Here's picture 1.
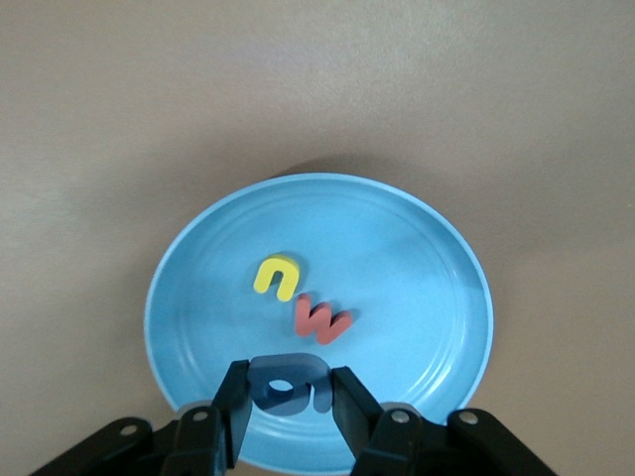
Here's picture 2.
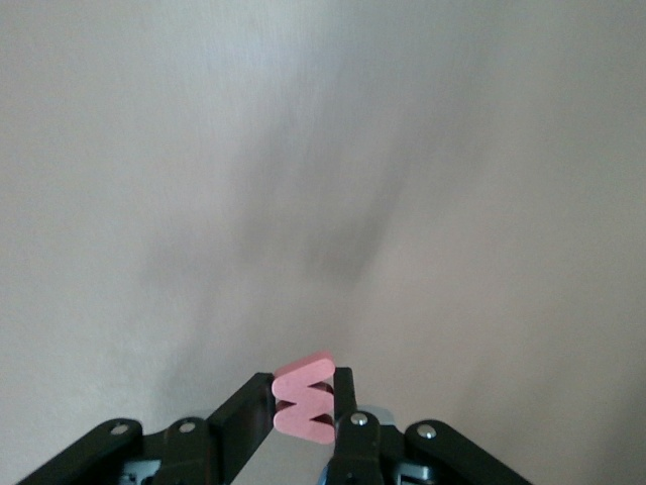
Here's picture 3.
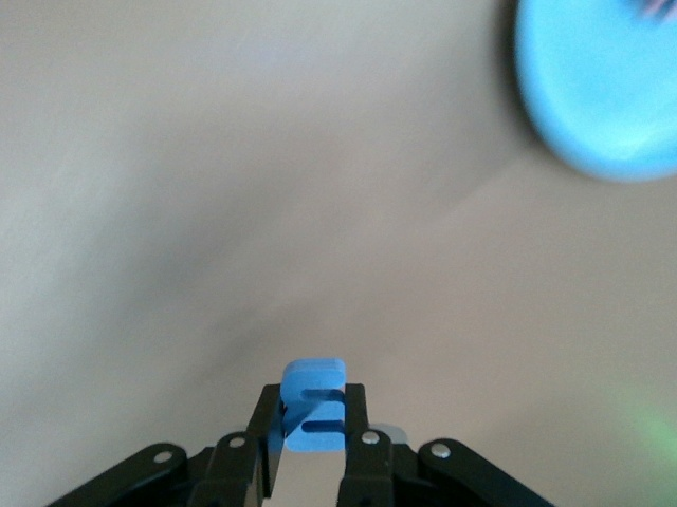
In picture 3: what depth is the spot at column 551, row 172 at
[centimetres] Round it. Around 28 cm.
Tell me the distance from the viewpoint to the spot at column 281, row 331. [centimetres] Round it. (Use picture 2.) Around 23 cm.
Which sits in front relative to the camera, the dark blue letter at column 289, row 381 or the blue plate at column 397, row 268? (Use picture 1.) The dark blue letter.
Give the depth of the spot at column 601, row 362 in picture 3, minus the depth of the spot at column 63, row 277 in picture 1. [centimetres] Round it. 13 cm.
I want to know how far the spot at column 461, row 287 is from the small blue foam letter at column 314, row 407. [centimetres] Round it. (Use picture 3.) Around 20 cm.
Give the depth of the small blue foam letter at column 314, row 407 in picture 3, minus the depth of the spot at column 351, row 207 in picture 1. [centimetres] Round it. -8 cm.
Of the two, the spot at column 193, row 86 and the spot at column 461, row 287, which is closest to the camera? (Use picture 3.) The spot at column 193, row 86.
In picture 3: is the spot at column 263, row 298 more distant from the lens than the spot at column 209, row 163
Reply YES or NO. YES.
